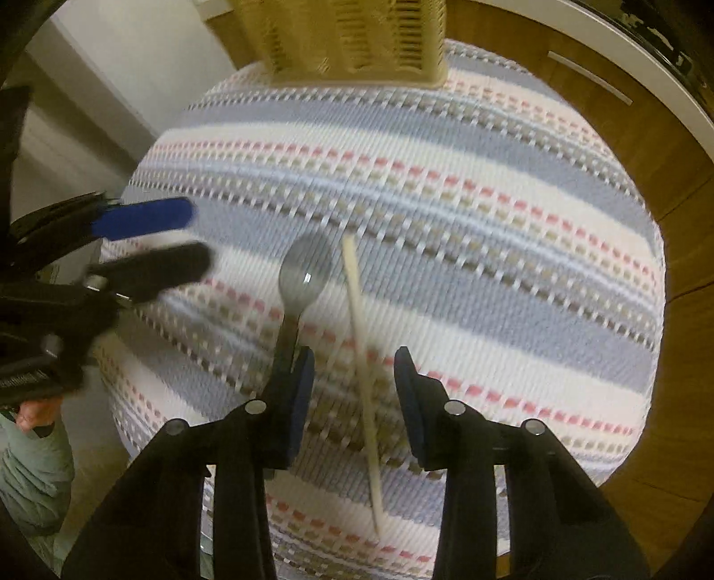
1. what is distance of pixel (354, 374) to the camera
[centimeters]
15.5 centimeters
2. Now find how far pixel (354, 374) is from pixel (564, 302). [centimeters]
14.2 centimeters
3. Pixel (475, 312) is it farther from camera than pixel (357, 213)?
no
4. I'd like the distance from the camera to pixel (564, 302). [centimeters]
14.0 centimeters
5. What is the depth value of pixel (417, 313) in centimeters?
15.7 centimeters
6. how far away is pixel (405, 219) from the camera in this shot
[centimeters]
17.1 centimeters
